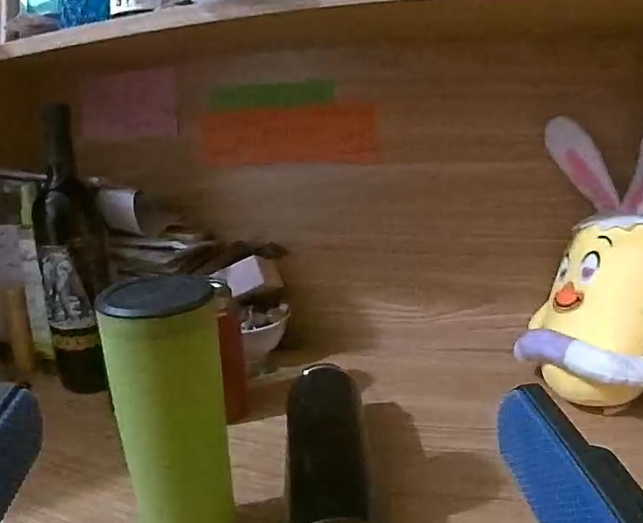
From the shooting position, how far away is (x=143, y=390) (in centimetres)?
26.2

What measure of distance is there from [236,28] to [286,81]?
0.174 meters

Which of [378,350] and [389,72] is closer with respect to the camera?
[389,72]

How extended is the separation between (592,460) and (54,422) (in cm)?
49.7

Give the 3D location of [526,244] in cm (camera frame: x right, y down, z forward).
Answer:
(22.4, -1.7, 56.0)

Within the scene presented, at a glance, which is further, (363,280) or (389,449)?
(363,280)

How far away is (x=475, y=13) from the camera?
374 mm

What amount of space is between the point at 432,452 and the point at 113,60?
49.9cm

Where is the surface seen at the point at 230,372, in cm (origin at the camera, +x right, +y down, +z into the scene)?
(-7.9, 9.8, 46.5)

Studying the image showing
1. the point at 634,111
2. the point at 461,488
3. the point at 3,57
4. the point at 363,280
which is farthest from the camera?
the point at 363,280

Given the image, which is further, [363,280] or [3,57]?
[363,280]

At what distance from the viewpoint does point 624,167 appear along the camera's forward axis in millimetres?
504

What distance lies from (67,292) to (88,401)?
0.115m

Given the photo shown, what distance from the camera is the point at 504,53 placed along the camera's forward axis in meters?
0.508

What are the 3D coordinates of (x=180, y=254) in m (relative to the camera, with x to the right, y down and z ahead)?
(-0.145, -0.007, 0.544)

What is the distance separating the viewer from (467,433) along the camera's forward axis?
17.61 inches

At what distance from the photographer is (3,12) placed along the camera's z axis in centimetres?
42.9

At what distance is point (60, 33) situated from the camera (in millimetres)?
387

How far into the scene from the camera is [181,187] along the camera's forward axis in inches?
25.27

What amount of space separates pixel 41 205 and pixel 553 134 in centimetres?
51.5

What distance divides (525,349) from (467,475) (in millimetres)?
136

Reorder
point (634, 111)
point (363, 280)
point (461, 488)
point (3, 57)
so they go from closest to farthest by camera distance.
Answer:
point (461, 488) < point (3, 57) < point (634, 111) < point (363, 280)

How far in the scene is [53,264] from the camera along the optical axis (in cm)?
47.5
